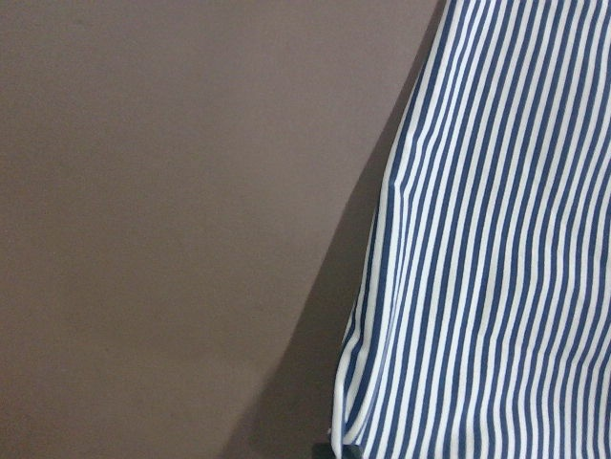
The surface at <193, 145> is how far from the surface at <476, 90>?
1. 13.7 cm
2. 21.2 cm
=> 1
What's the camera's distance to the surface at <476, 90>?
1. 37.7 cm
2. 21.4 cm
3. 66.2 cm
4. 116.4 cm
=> 2
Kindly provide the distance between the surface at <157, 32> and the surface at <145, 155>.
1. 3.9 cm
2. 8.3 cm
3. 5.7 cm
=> 3
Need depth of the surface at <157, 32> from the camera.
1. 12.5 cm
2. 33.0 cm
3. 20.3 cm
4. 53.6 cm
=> 3
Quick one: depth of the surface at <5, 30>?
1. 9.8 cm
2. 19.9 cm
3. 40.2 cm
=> 2
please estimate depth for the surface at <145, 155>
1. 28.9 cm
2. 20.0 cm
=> 2
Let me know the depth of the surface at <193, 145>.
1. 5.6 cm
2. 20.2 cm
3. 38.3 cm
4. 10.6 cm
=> 2
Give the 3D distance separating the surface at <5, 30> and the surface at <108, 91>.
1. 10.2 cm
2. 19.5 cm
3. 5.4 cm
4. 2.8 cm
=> 3
